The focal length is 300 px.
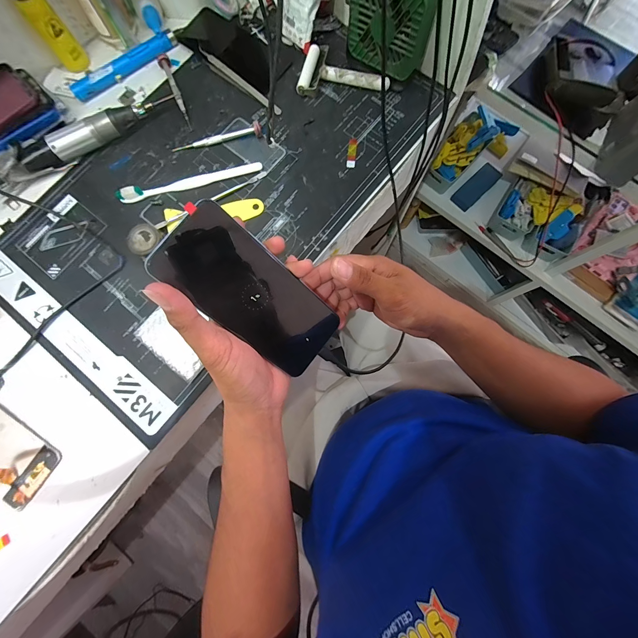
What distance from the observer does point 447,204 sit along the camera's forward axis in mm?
908

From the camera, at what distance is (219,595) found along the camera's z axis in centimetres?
25.6

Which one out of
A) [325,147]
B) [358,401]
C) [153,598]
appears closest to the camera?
[325,147]

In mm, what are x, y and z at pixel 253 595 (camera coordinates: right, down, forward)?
(-55, 233, 251)

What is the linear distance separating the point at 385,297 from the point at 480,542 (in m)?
0.182

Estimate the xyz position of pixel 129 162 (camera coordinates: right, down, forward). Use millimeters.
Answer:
(-260, -214, 407)

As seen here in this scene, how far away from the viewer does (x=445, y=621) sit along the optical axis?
0.520 feet

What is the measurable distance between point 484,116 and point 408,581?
44.01 inches

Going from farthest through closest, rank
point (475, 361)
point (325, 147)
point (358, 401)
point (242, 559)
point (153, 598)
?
point (153, 598)
point (358, 401)
point (325, 147)
point (475, 361)
point (242, 559)

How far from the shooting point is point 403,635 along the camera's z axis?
0.533 feet

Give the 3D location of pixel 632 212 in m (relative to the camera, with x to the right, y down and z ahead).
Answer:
(0.881, -0.299, 0.834)

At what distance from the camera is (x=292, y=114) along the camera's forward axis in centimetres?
41.5

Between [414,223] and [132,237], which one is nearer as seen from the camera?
[132,237]

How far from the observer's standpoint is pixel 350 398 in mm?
462

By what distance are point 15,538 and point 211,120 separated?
55.3cm

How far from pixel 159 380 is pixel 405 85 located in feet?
1.687

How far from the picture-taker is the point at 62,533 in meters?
0.319

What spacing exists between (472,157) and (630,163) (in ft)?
1.291

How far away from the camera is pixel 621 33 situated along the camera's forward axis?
4.907 ft

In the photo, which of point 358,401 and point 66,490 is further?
point 358,401

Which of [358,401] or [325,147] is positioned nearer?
[325,147]

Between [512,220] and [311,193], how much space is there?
0.729 meters

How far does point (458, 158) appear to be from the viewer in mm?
851
